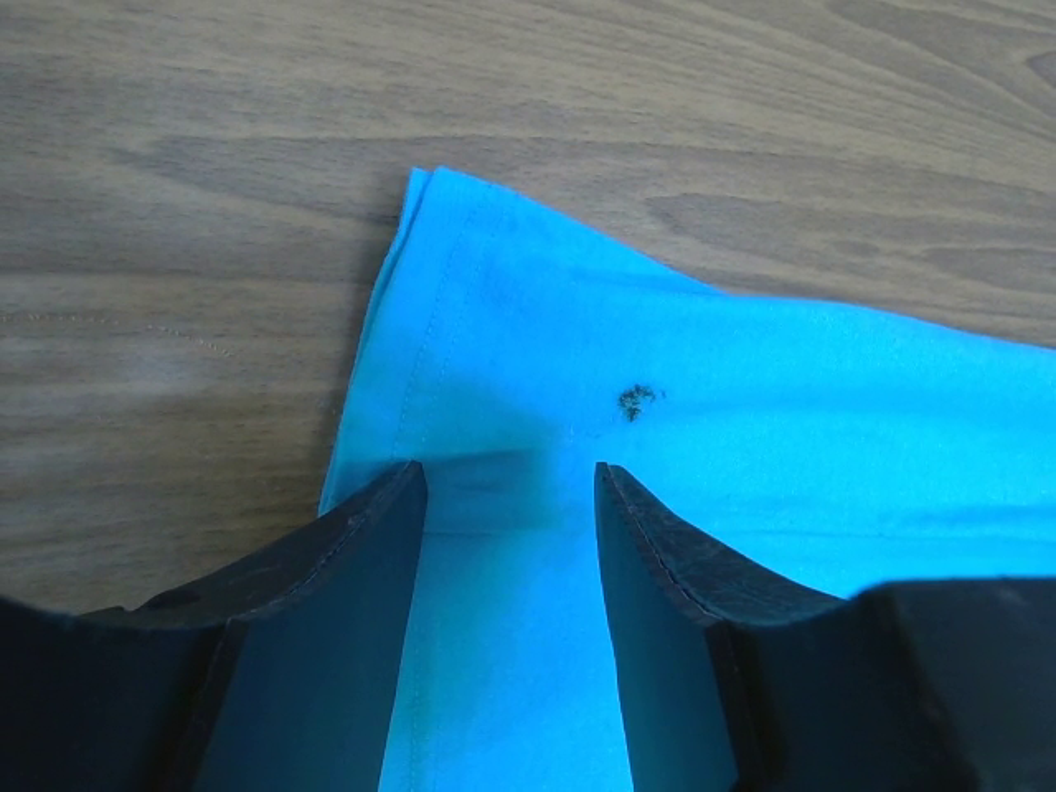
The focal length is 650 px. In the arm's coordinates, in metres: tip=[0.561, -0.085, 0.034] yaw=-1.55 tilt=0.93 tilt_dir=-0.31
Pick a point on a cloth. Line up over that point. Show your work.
Cloth: at (860, 446)
Where the gripper would land: (490, 469)
Error right in the picture ≈ 0.127 m
Error up in the picture ≈ 0.000 m
Picture right, in the arm's axes = (cos(yaw), sin(yaw)) = (cos(-1.55), sin(-1.55)) = (0.021, -1.000)
Picture up, in the arm's axes = (-sin(yaw), cos(yaw)) = (1.000, 0.021)
Move = error right × picture right + error up × picture up = 0.127 × (0.021, -1.000) + 0.000 × (1.000, 0.021) = (0.003, -0.127) m
Goal = tip + move = (0.561, -0.085) + (0.003, -0.127) = (0.564, -0.212) m
Distance to move = √(0.003² + (-0.127)²) = 0.127 m
Lined up to begin with (within 0.02 m)? 0.127 ≥ 0.02, so no
